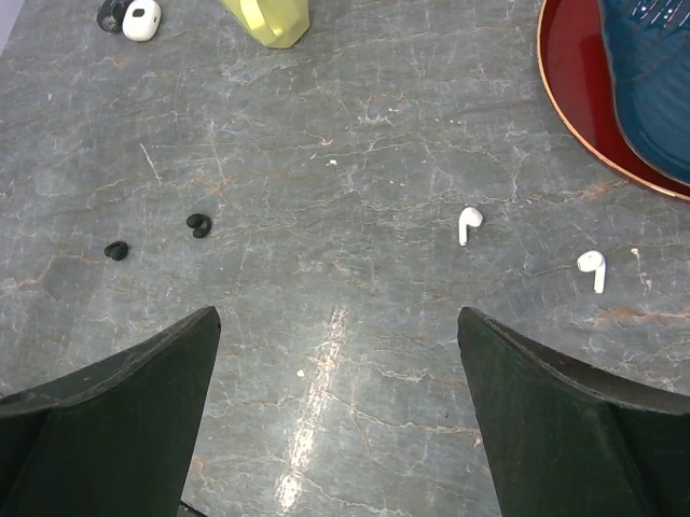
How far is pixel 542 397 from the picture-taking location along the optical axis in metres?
0.088

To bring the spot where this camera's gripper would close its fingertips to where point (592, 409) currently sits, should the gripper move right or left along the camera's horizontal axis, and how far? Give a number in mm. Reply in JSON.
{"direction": "right", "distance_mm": 44}

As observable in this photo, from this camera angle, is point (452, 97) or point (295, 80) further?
point (295, 80)

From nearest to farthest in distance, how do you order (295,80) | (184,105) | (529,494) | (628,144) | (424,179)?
(529,494)
(628,144)
(424,179)
(295,80)
(184,105)

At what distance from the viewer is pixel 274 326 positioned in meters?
0.397

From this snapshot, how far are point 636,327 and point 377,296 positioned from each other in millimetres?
196

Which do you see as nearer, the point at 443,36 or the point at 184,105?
the point at 443,36

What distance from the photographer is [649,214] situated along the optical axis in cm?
31.7

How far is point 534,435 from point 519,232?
0.280 meters

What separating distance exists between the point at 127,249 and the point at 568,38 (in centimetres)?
48.7

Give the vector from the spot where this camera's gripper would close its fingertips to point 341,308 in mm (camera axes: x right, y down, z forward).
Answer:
(0, 23, 231)

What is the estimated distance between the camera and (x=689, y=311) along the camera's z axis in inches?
11.67

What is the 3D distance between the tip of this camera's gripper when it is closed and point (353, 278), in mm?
234

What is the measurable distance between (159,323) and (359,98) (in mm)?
311

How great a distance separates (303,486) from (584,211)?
0.325 m

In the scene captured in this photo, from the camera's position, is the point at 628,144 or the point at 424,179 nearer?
the point at 628,144

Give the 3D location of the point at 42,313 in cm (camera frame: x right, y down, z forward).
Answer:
(-35.9, 6.5, 49.8)

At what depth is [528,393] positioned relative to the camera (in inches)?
3.69

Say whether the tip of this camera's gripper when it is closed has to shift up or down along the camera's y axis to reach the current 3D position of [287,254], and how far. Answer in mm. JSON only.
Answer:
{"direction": "up", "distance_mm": 25}

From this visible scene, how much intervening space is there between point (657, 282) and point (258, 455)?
1.156 feet

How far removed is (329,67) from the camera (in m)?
0.440

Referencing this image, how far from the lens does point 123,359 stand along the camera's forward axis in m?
0.098

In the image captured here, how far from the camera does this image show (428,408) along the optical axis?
33.9 centimetres

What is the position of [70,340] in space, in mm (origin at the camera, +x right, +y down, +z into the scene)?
(-311, 93, 475)

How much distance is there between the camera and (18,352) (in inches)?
19.59

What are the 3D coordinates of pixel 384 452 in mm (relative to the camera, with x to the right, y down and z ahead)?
(34, 158, 342)

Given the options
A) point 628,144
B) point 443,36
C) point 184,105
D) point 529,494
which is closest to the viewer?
point 529,494
